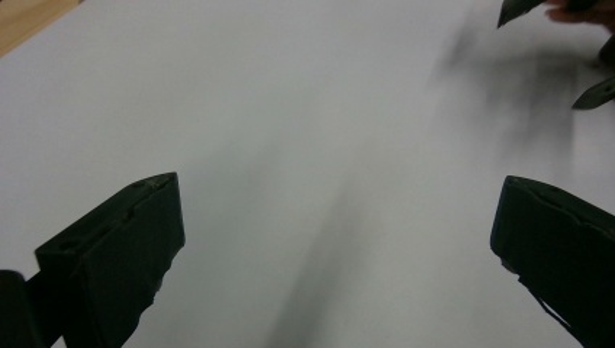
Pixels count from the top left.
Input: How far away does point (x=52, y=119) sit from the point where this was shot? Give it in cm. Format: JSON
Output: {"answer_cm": 23.1}
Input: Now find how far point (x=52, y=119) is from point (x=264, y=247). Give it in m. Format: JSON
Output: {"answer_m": 0.186}
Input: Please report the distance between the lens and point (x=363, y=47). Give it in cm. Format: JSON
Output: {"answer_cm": 29.8}
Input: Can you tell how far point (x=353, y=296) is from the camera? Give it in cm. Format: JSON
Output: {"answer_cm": 19.0}
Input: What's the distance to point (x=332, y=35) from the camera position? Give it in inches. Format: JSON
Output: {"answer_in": 11.9}
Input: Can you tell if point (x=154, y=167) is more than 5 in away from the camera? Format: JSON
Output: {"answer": true}
